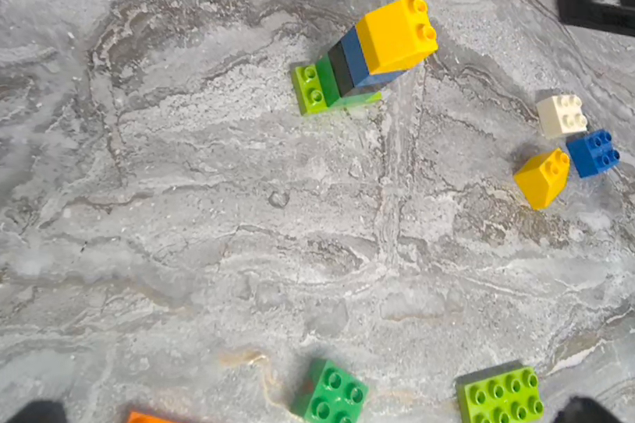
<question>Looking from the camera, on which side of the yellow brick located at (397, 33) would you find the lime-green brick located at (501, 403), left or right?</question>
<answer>right</answer>
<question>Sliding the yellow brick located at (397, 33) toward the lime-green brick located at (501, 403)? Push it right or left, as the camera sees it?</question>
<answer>right</answer>
